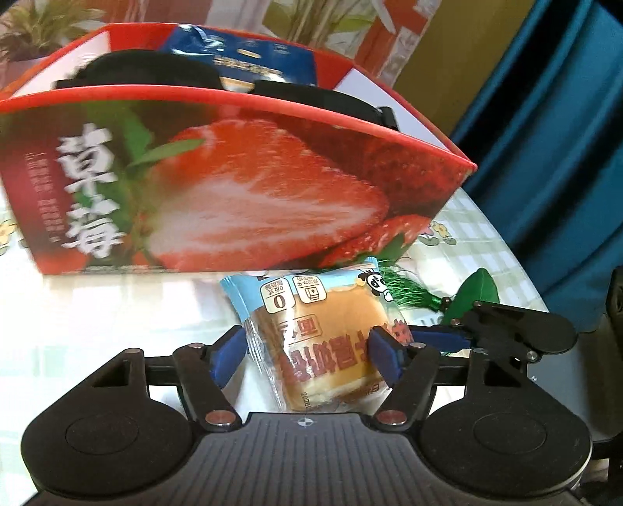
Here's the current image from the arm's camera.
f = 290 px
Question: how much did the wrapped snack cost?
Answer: can't tell from the photo

Question: How much distance separates the camera from the tablecloth at (96, 323), in cm? Tell me briefly.
Answer: About 14.4 cm from the camera.

Question: Could you work out the distance between the point at (396, 293) and the strawberry-print box at (241, 186), in cm? Tell me briefly.
Answer: It comes to 16.3 cm.

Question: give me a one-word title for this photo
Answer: snacktime

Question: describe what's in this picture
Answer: a black gripper with blue pads is around a small wrapped snack on a checked tablecloth, with a fruit-printed box behind it and a blue curtain to the right.

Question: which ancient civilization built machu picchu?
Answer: the inca built machu picchu in the 15th century.

Question: The wrapped bread bun at (323, 342) or the blue packet at (241, 51), which one's closer? Tell me briefly.
Answer: The wrapped bread bun is closer to the camera.

